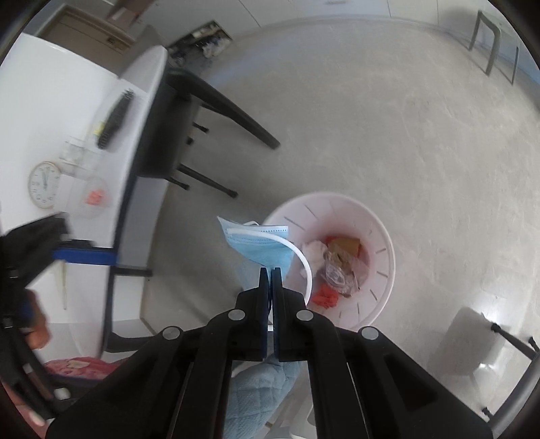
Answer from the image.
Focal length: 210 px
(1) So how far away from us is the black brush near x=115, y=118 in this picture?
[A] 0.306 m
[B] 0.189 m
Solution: [A]
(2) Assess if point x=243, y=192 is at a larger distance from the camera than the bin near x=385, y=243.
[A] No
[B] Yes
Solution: [B]
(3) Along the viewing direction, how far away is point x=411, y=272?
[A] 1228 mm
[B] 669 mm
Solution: [B]
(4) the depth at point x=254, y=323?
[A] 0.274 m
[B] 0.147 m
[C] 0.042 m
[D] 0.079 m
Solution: [D]
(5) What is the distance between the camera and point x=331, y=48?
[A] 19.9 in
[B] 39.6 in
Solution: [B]
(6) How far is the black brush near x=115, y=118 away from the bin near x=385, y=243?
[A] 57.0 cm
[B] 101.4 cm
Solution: [A]
